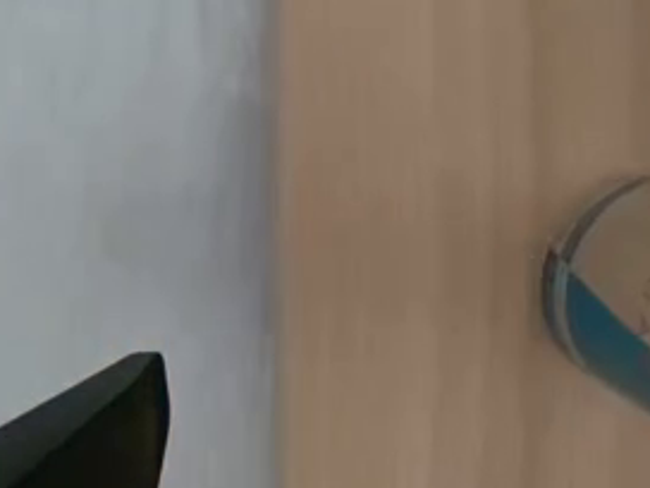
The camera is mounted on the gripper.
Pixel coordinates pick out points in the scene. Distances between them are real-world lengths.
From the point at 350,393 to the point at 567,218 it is 6.9 cm.
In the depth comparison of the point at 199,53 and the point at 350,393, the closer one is the point at 350,393.
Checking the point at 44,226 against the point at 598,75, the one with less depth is the point at 598,75.
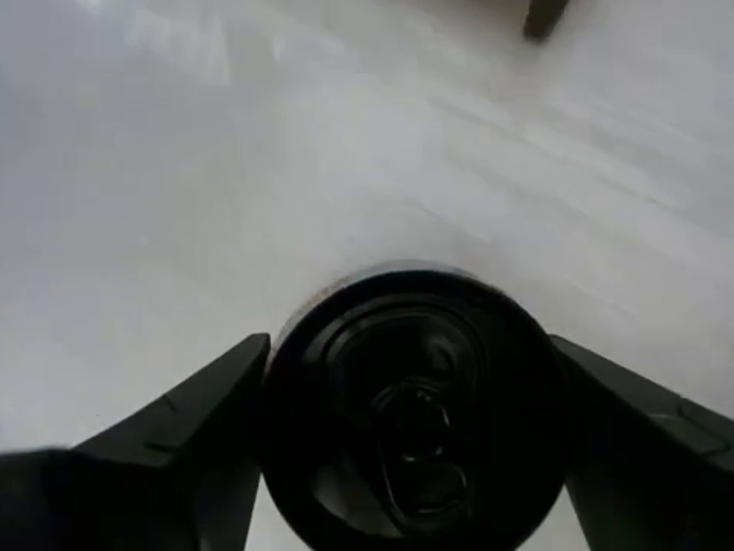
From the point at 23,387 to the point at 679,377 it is 35.6 cm.
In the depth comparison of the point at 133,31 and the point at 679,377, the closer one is the point at 679,377.
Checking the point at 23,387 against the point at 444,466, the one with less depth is the point at 444,466.
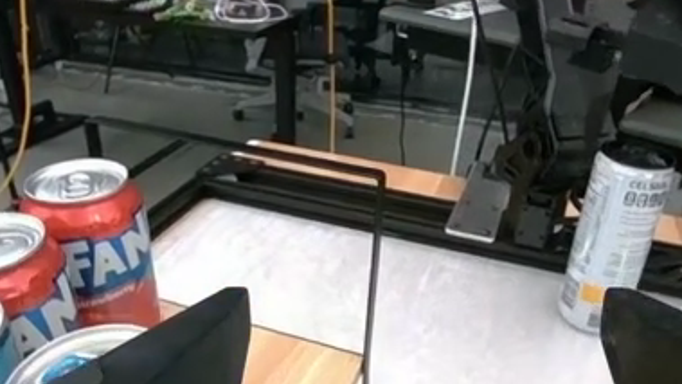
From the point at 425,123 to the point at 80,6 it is 163.6 cm.
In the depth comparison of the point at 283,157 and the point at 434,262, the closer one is the point at 434,262.
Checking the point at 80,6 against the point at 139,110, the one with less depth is the point at 80,6.
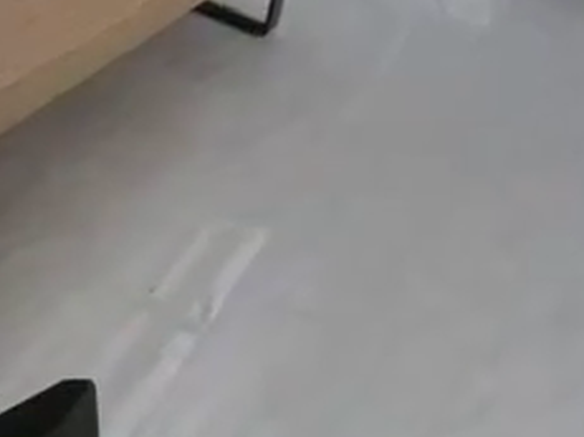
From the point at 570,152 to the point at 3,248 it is 20.7 cm.
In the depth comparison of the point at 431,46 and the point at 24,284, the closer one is the point at 24,284.
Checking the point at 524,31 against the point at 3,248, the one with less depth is the point at 3,248.
